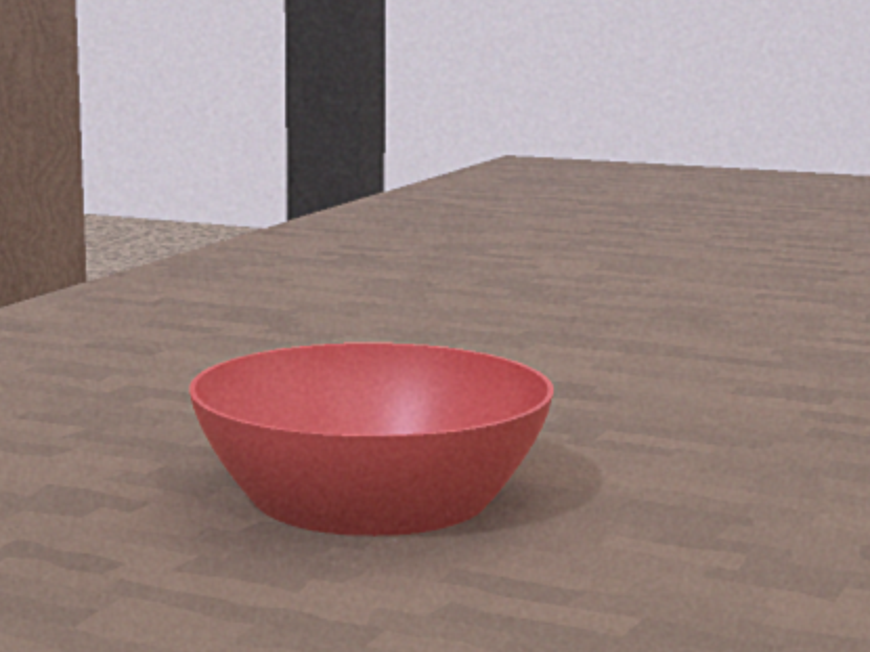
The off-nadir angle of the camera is 77 degrees.
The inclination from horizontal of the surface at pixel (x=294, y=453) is 71 degrees.
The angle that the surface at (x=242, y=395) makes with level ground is 66 degrees.
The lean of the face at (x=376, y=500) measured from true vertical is 32 degrees.
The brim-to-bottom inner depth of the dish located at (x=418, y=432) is 21mm.
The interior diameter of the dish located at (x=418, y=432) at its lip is 77mm.
